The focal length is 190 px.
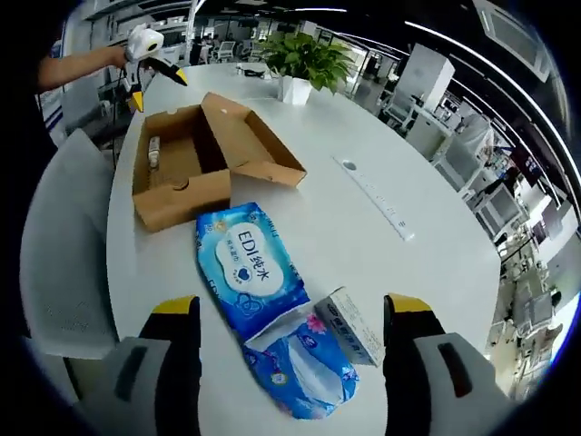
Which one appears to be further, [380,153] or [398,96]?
[398,96]

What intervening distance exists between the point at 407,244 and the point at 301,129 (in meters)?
0.464

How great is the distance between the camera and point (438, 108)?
11.807ft

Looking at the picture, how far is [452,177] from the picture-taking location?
135.4 cm

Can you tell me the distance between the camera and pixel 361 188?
45.5 cm

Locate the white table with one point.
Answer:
(382, 263)

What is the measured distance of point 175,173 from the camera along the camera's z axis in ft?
1.152

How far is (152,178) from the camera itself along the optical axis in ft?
1.083

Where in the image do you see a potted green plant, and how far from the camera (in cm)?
(305, 62), 55.4 cm

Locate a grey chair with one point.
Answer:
[59,263]

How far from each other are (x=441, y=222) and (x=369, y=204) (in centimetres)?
29.2

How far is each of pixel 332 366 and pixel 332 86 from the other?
862mm

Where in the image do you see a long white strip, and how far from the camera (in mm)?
(374, 196), 446 mm

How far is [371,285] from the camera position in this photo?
296 mm

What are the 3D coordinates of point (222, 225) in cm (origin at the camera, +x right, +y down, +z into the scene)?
(-10.0, 1.6, 26.8)

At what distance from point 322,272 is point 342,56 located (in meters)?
0.783

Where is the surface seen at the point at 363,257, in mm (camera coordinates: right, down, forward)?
(132, 78, 329)

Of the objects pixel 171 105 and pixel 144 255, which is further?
pixel 171 105

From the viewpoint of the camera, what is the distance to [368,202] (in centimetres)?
42.8

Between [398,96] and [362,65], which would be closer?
[398,96]

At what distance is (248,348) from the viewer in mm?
182
